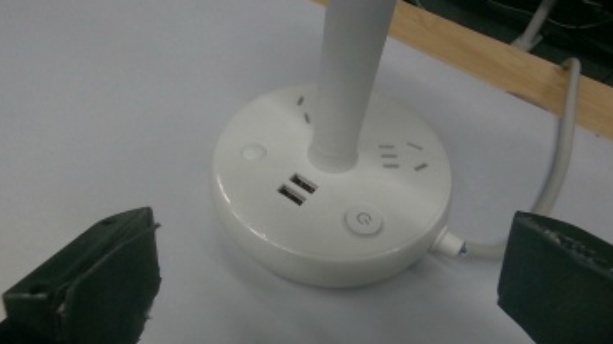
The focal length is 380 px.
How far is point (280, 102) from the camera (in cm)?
20.5
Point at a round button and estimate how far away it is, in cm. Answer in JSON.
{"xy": [362, 218], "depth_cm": 16.3}
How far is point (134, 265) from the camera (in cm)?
7.8
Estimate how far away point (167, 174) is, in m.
0.212
